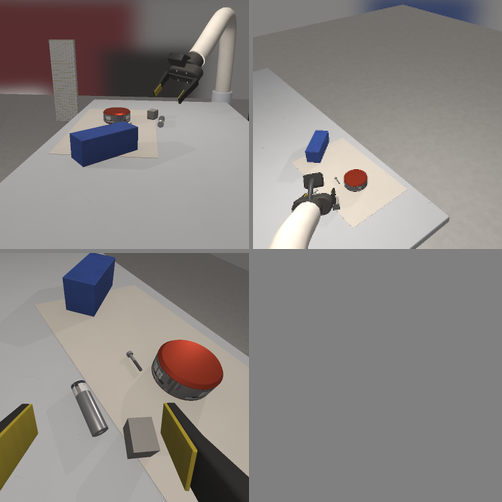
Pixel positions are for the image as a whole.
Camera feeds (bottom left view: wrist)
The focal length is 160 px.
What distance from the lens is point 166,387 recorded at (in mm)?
207

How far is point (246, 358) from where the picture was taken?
296 mm

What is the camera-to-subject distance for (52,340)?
0.782 ft

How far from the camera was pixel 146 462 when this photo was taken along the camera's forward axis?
16.1 centimetres

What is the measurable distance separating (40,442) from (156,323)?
0.894 ft

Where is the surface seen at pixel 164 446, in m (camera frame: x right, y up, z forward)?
(0.041, -0.073, 0.174)

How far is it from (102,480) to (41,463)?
0.059 meters

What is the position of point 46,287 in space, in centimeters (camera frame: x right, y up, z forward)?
(-16.9, 19.2, 32.8)

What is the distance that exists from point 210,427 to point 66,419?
16.8cm

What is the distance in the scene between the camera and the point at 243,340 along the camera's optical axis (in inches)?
77.23

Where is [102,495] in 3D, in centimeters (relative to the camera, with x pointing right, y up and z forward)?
(-2.1, -10.3, 13.9)

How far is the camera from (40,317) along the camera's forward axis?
26.6 cm

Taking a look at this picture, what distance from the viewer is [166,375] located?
19.8 centimetres

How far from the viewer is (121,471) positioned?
0.501 ft

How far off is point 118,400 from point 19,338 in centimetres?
17.8

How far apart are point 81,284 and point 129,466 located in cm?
26.3

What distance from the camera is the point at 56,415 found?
172 mm

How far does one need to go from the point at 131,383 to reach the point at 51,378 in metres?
0.105
